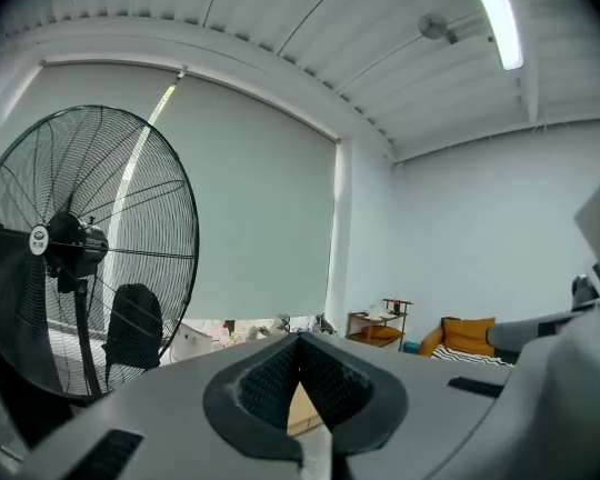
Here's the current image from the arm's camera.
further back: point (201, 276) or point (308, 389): Point (201, 276)
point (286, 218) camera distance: 4.5 ft
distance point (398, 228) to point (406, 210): 0.9 ft
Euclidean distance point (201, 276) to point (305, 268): 2.7 ft
